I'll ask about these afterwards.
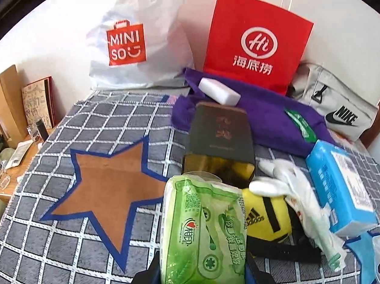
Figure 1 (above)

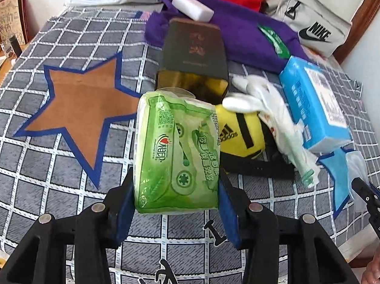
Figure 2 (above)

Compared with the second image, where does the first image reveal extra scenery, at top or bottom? top
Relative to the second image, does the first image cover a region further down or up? up
